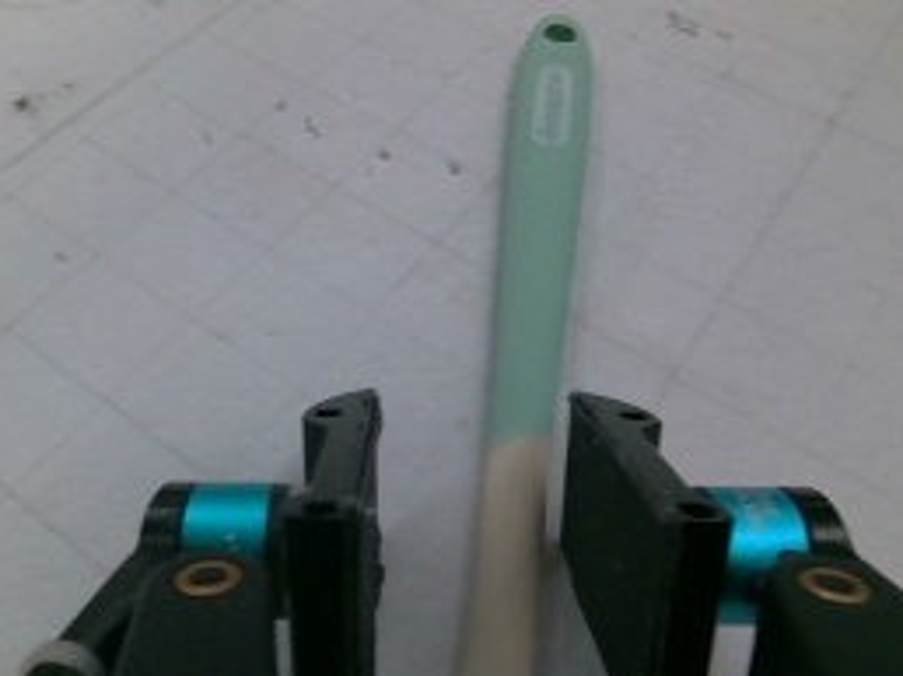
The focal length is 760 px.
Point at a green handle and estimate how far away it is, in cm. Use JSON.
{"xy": [551, 82], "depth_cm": 15.4}
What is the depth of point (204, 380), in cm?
12.5
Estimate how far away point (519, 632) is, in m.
0.103
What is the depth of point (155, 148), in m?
0.151
